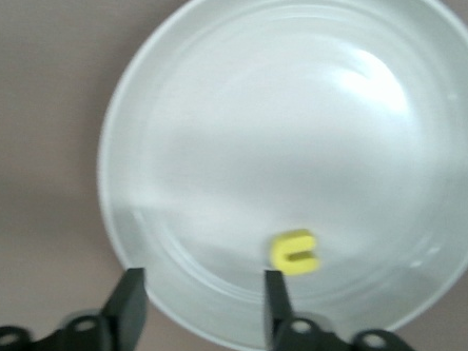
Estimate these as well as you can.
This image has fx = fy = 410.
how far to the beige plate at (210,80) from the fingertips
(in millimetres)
~99 mm
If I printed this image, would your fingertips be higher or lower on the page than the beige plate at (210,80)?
lower
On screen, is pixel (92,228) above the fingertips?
yes
